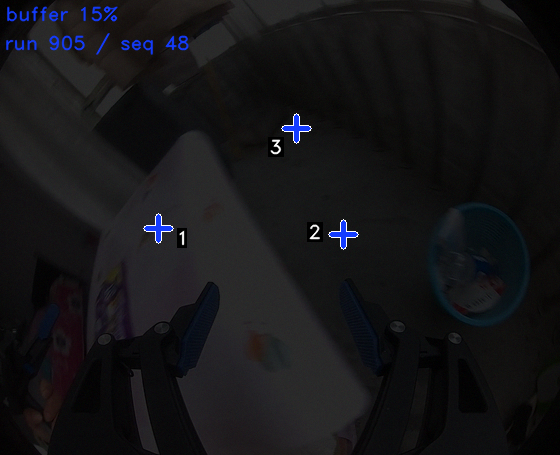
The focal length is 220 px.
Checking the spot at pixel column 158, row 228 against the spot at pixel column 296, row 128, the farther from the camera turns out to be the spot at pixel column 296, row 128.
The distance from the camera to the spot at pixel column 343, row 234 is 70.9 cm.
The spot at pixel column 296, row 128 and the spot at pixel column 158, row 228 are 107.5 cm apart.
